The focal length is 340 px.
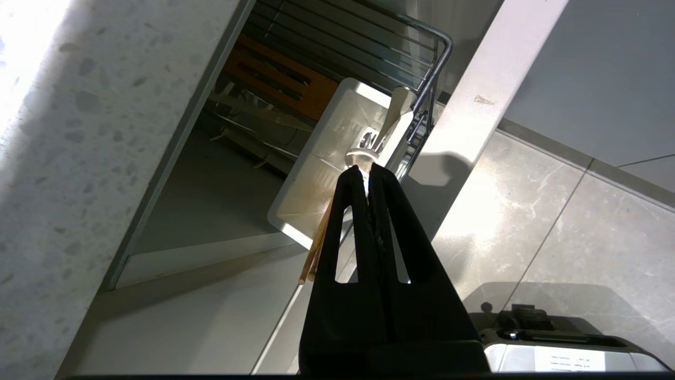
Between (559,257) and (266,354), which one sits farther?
(559,257)

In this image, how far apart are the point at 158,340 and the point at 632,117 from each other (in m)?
0.605

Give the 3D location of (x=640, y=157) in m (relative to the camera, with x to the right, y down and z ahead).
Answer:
(0.507, -0.063, 0.553)

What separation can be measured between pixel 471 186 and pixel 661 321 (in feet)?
1.575

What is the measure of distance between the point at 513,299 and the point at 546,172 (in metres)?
0.309

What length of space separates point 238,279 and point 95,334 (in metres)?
0.134

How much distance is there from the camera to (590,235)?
748mm

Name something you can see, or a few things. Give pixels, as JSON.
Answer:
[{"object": "pull-out dish rack", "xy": [369, 47]}]

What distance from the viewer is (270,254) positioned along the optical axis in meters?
0.374

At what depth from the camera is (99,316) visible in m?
0.179

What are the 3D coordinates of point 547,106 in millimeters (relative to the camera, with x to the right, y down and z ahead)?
(332, -139, 525)

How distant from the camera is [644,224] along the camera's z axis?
72.1 cm

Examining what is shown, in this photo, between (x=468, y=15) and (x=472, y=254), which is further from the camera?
(x=472, y=254)

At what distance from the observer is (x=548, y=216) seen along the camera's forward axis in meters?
0.774

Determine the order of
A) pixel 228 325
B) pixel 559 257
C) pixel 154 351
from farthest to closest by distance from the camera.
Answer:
1. pixel 559 257
2. pixel 228 325
3. pixel 154 351

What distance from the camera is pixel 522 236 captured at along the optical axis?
0.788 metres

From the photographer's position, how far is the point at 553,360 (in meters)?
0.559

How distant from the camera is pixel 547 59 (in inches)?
15.96
